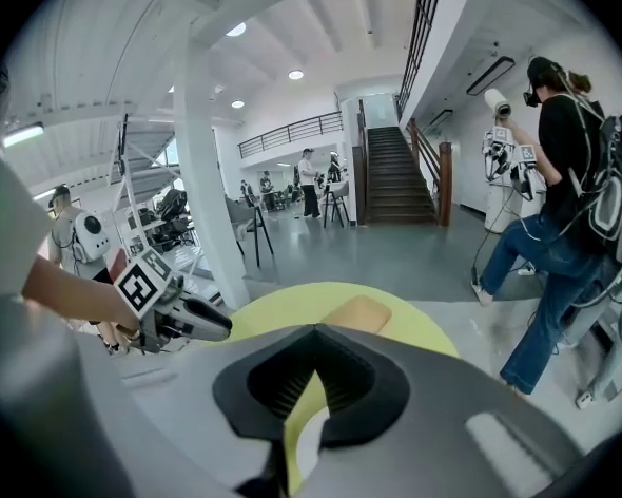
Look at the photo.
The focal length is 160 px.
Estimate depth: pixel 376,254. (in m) Close to 1.583 metres.
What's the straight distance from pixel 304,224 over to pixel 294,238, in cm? The distance is about 81.9 centimetres.
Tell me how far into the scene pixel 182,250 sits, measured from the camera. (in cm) 156.5 centimetres or so.
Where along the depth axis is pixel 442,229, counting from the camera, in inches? The camera is 75.4 inches from pixel 442,229.
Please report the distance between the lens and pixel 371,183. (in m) About 3.023 metres from the camera.
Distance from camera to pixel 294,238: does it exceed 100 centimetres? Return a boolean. True
